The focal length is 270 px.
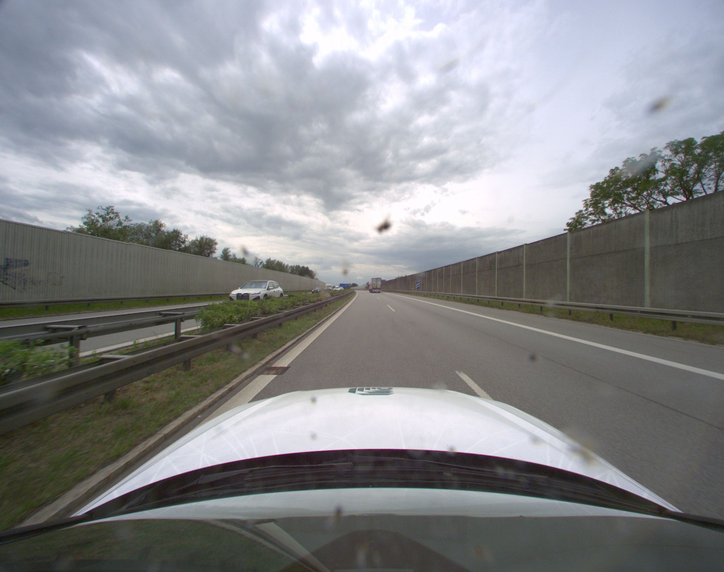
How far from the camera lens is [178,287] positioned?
81.7ft

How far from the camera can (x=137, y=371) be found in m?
3.06

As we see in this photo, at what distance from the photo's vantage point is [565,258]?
14576 millimetres

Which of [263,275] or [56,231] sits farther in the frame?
[263,275]

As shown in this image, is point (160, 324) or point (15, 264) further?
point (15, 264)

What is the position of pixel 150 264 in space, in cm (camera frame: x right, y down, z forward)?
(-1728, -159, 2160)

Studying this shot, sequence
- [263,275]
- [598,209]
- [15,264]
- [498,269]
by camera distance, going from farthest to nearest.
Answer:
[263,275] > [598,209] > [498,269] > [15,264]

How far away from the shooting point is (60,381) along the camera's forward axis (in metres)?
2.28

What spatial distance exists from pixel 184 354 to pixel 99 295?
2010cm

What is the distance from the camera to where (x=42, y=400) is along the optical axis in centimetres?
223

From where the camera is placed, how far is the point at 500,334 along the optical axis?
8217 mm

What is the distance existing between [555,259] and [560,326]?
7557 millimetres

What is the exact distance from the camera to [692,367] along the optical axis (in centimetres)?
474

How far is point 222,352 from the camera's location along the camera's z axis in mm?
5529

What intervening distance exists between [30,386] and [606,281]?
16.8m

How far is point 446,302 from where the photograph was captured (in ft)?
81.2

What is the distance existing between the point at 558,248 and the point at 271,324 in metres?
15.7

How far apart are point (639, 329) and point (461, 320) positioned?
5473 mm

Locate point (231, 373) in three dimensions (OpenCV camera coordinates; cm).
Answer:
(-224, 145, 449)

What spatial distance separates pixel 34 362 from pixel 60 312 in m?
16.0

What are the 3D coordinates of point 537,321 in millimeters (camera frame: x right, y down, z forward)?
(6781, 1476, 10775)

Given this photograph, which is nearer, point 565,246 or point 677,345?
point 677,345

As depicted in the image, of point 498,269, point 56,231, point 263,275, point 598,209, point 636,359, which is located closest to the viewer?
point 636,359
